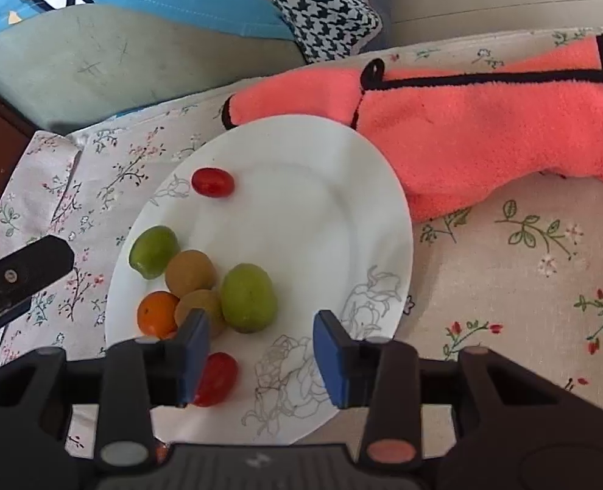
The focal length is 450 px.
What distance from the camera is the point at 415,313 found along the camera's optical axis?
21.5 cm

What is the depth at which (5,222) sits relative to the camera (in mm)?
383

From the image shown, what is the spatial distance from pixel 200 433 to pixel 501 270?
171 mm

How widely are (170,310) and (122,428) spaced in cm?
19.1

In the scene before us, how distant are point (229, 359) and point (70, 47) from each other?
31.4 centimetres

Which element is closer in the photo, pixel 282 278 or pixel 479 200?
pixel 479 200

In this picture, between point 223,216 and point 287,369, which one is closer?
point 287,369

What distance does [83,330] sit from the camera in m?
0.31

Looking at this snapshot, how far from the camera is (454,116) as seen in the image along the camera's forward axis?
0.21 m

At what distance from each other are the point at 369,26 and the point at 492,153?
1.203 ft

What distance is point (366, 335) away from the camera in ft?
0.65

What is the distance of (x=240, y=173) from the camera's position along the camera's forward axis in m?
0.29

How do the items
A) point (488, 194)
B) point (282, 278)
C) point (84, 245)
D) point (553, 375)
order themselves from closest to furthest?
point (553, 375) → point (488, 194) → point (282, 278) → point (84, 245)

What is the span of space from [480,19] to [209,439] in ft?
2.59

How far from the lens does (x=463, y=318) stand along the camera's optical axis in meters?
0.20

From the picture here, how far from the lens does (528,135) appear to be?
17.9 centimetres

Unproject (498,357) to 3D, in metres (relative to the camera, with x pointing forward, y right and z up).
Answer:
(0.086, 0.041, -0.024)

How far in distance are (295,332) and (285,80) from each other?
0.17 metres

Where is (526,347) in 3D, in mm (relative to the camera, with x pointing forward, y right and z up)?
(184, 102, -47)

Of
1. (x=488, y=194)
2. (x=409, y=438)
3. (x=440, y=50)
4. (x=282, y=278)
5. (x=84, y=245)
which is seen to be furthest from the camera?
(x=84, y=245)

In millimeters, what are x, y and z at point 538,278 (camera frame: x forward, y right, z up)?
(194, 112, -17)

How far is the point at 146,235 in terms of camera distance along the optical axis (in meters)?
0.28
